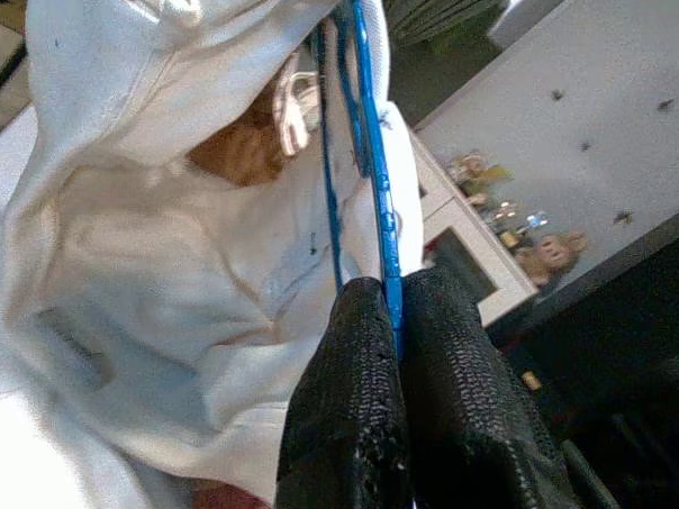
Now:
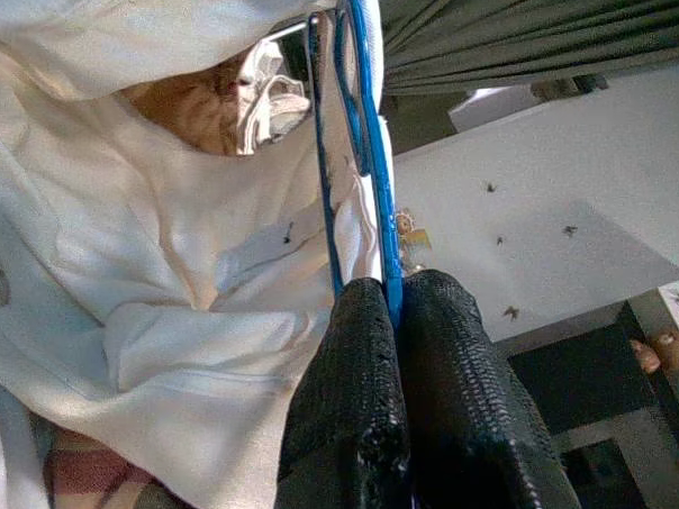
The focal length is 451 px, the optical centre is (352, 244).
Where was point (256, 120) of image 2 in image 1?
[290, 125]
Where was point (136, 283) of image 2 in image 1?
[207, 330]
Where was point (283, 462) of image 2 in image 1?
on the gripper
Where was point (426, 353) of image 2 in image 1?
on the gripper
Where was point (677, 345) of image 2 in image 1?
out of view
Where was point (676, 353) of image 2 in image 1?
out of view
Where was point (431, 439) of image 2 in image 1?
on the gripper
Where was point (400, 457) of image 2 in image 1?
on the gripper
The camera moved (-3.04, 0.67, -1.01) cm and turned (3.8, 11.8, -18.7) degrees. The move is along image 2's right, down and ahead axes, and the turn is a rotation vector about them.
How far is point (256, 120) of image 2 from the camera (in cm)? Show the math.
Match in image 1: (290, 125)
Lens distortion: small
With the camera's turn undone = (290, 125) rotated by (-3.8, -11.8, 18.7) degrees = (233, 123)
Parallax in x = 233 - 256 = -23 px
Pixels from centre = 233 - 352 = -119 px
Depth = (focal length * move right - pixels from centre * move ahead) / parallax = (451 * (-3.04) - (-119) * (-1.01)) / (-23) = (-1371.04 - 120.19) / (-23) = -1491.23 / (-23) = 64.8 cm
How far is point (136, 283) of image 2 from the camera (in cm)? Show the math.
Match in image 1: (207, 330)
Lens distortion: small
With the camera's turn undone = (207, 330) rotated by (-3.8, -11.8, 18.7) degrees = (66, 298)
Parallax in x = 66 - 136 = -70 px
Pixels from centre = 66 - 352 = -286 px
Depth = (focal length * move right - pixels from centre * move ahead) / parallax = (451 * (-3.04) - (-286) * (-1.01)) / (-70) = (-1371.04 - 288.86) / (-70) = -1659.9 / (-70) = 23.7 cm
